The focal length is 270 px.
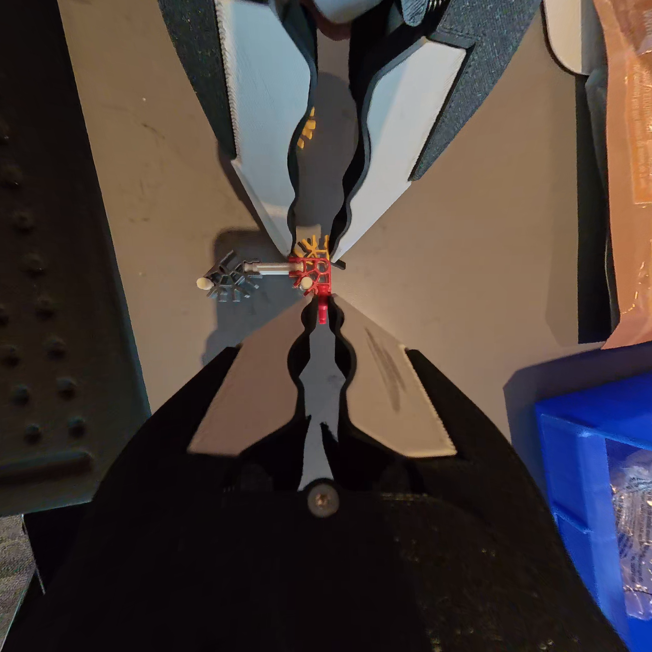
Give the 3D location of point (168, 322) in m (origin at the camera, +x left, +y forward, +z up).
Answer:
(0.098, 0.171, 0.002)

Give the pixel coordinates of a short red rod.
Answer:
(321, 310)

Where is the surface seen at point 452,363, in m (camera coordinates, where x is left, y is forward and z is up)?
(-0.089, 0.193, -0.027)

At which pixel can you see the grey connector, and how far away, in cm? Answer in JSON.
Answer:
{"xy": [231, 282], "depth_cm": 15.3}

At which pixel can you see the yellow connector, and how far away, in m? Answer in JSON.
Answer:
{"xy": [312, 248], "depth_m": 0.157}

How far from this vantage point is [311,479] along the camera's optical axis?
18.8 centimetres

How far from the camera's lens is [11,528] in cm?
82.9

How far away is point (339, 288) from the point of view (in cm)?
18.1

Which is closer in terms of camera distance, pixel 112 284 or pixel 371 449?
pixel 371 449

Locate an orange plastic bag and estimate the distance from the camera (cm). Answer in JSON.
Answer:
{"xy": [628, 176], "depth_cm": 17.3}

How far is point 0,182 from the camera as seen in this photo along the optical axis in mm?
137

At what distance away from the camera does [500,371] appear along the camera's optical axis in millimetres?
198

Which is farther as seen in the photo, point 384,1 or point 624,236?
point 624,236

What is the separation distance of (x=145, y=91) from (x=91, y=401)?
0.181 m

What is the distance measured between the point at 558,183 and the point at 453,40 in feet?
0.572

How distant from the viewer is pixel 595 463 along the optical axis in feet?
0.492

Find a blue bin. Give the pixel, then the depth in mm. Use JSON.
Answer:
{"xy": [581, 476], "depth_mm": 154}

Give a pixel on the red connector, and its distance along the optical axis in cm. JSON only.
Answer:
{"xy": [314, 277], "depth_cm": 15.8}

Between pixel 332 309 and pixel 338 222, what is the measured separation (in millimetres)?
47

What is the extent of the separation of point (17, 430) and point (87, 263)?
0.097 meters

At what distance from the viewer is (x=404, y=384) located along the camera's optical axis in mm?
82

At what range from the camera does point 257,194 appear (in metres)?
0.113

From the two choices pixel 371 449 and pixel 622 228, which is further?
pixel 622 228
